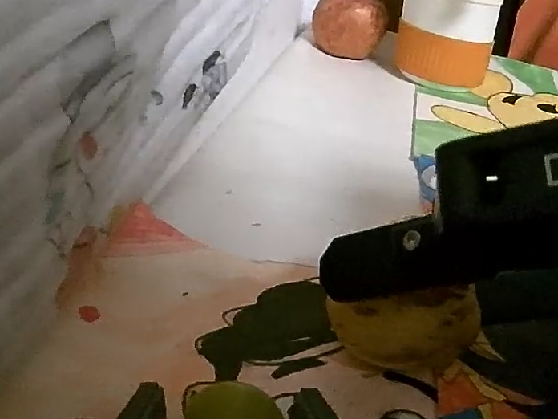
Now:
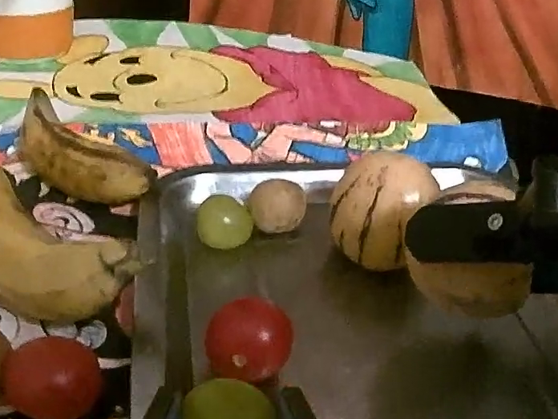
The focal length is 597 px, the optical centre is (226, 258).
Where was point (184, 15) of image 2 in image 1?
[507, 52]
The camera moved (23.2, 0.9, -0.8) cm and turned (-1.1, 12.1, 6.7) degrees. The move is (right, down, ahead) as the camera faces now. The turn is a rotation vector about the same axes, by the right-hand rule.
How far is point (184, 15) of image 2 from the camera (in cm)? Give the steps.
Match in image 1: (507, 52)
Lens distortion: too large to triangulate
Depth by eye ≈ 75.0 cm
